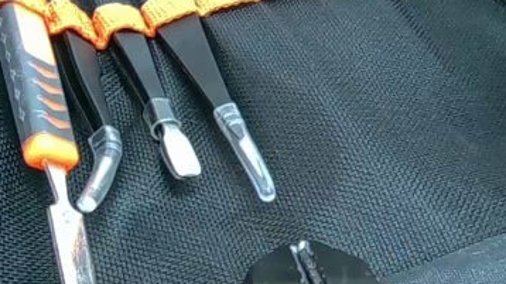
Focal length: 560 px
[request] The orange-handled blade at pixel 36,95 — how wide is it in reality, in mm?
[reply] About 10 millimeters, judging by the image.
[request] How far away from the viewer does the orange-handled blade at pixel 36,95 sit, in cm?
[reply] Depth: 10.6 centimeters.
